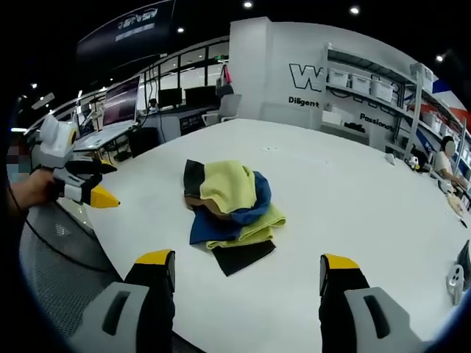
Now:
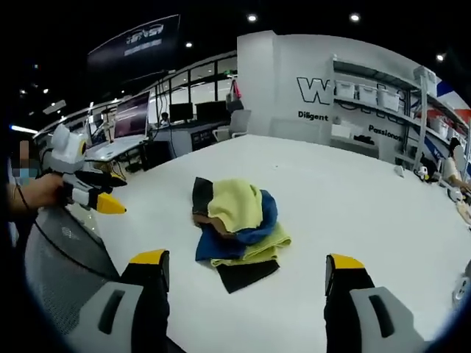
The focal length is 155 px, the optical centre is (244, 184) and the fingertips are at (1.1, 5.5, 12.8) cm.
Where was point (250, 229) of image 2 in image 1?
[245, 209]
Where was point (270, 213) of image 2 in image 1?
[263, 193]
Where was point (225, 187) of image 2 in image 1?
[217, 169]
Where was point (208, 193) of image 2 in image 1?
[200, 174]
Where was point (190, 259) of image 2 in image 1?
[184, 243]
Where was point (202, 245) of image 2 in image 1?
[195, 228]
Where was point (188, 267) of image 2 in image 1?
[183, 251]
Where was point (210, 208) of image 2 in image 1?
[202, 190]
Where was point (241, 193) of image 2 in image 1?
[234, 174]
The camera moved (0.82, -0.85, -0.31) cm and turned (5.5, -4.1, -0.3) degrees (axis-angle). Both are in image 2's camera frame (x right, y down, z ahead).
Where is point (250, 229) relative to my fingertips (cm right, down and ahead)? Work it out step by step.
Match in image 1: (245, 209)
Lens distortion: small
With the camera's turn undone = (245, 209) rotated by (-5.5, 4.1, 0.3) degrees = (256, 225)
Parallax in x = 256 − 250 = 6 px, too small to triangulate
Estimated depth ≈ 23.6 cm
Right of the camera ≈ 0.9 cm
Down from the camera ≈ 7.2 cm
Offset = (right, down, depth) − fingertips = (0.9, 7.2, 23.6) − (1.1, 5.5, 12.8) = (-0.2, 1.7, 10.8) cm
If I closed now, would that point be between the fingertips? no
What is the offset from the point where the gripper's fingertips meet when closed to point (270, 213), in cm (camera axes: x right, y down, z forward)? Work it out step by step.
Match in image 1: (263, 193)
Lens distortion: small
With the camera's turn undone = (263, 193) rotated by (-5.5, 4.1, 0.3) degrees = (275, 208)
Parallax in x = 275 − 270 = 5 px, too small to triangulate
Estimated depth ≈ 28.1 cm
Right of the camera ≈ 4.8 cm
Down from the camera ≈ 5.5 cm
Offset = (right, down, depth) − fingertips = (4.8, 5.5, 28.1) − (1.1, 5.5, 12.8) = (3.7, 0.0, 15.3) cm
If I closed now, would that point be between the fingertips? no
